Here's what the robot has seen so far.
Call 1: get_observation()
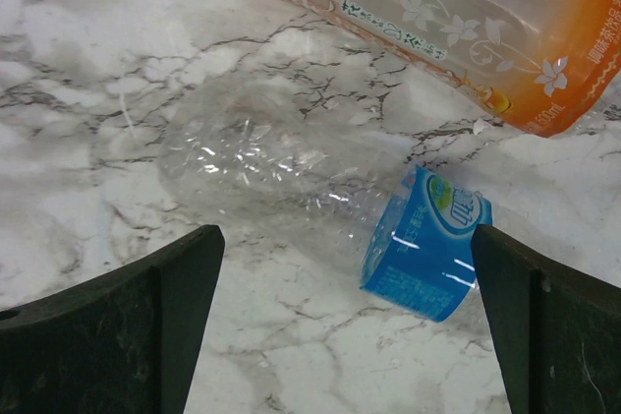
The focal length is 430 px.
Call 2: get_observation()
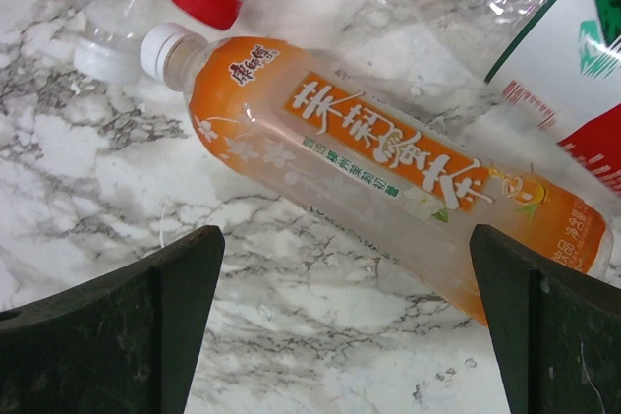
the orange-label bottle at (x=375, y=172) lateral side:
right
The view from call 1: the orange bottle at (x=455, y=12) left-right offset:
right by 4.1 centimetres
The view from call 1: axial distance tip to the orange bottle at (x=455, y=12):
6.5 centimetres
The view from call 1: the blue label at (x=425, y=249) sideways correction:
right by 3.2 centimetres
